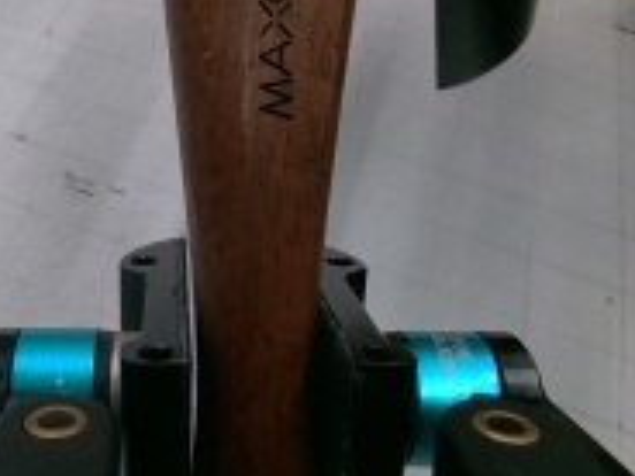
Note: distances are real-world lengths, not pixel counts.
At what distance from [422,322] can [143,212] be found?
0.071 m

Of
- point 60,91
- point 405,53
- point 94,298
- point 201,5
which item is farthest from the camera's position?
point 405,53

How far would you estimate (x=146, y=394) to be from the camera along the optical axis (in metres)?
0.075

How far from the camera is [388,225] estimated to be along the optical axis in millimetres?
199

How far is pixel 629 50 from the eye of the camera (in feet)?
0.911

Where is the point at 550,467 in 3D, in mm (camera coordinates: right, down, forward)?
(19, 20, 68)

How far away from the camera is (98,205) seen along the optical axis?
0.581 ft

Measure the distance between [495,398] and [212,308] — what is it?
0.030m

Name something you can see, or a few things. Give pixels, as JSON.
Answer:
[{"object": "dark wooden utensil handle", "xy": [260, 201]}]

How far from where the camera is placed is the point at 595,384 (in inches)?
7.38

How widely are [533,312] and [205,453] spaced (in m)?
0.128

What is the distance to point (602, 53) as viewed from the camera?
272 mm

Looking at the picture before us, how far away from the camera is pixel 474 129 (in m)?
0.232

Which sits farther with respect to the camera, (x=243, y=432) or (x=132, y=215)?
(x=132, y=215)

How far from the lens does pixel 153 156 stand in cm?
19.1

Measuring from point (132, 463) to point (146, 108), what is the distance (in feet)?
0.463

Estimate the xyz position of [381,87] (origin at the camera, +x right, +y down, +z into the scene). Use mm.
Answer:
(17, -44, 232)

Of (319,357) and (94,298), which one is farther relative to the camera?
(94,298)
